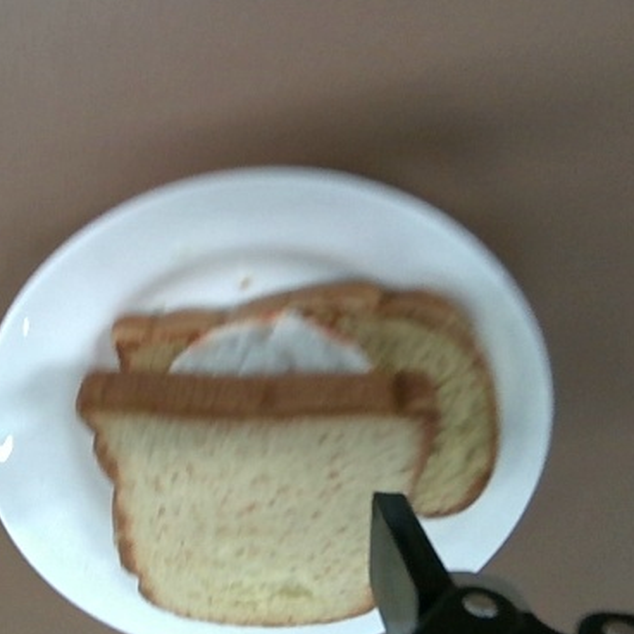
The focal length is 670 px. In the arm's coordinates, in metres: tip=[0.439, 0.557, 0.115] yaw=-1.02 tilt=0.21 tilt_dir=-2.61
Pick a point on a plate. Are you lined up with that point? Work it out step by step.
Plate: pixel (40, 421)
Where the gripper would land: (194, 344)
Error right in the image ≈ -0.063 m
Error up in the image ≈ -0.034 m
Image right, in the arm's axes = (cos(yaw), sin(yaw)) = (cos(-1.02), sin(-1.02)) = (0.523, -0.852)
Image up, in the arm's axes = (-sin(yaw), cos(yaw)) = (0.852, 0.523)
Move = error right * image right + error up * image up = -0.063 * (0.523, -0.852) + (-0.034) * (0.852, 0.523) = (-0.062, 0.036) m
New position = tip + move = (0.439, 0.557) + (-0.062, 0.036) = (0.377, 0.593) m
Length of the move = sqrt((-0.062)^2 + 0.036^2) = 0.072 m
Lined up (within 0.02 m)? 0.072 >= 0.02, so no
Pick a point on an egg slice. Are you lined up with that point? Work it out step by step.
Egg slice: pixel (273, 348)
Where the gripper would land: (194, 344)
Error right in the image ≈ 0.029 m
Error up in the image ≈ 0.000 m
Image right, in the arm's axes = (cos(yaw), sin(yaw)) = (cos(-1.02), sin(-1.02)) = (0.523, -0.852)
Image up, in the arm's axes = (-sin(yaw), cos(yaw)) = (0.852, 0.523)
Move = error right * image right + error up * image up = 0.029 * (0.523, -0.852) + 0.000 * (0.852, 0.523) = (0.015, -0.025) m
New position = tip + move = (0.439, 0.557) + (0.015, -0.025) = (0.454, 0.532) m
Length of the move = sqrt(0.015^2 + (-0.025)^2) = 0.029 m
Lined up (within 0.02 m)? 0.029 >= 0.02, so no
